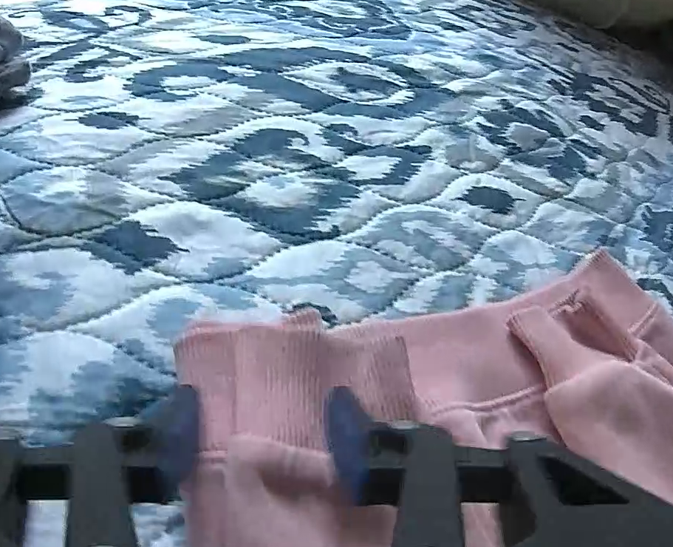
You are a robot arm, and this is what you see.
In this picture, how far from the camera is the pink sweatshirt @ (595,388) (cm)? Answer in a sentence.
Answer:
The pink sweatshirt @ (595,388) is at a depth of 20.3 cm.
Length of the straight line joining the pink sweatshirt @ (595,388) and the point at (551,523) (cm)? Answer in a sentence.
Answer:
The direct distance between the pink sweatshirt @ (595,388) and the point at (551,523) works out to 15.6 cm.
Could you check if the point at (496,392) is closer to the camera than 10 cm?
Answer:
No
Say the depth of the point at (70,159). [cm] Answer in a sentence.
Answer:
The distance between the lens and the point at (70,159) is 24.0 cm.
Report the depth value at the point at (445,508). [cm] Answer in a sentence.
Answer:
In this image, the depth of the point at (445,508) is roughly 7.2 cm.
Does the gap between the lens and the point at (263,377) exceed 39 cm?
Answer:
No
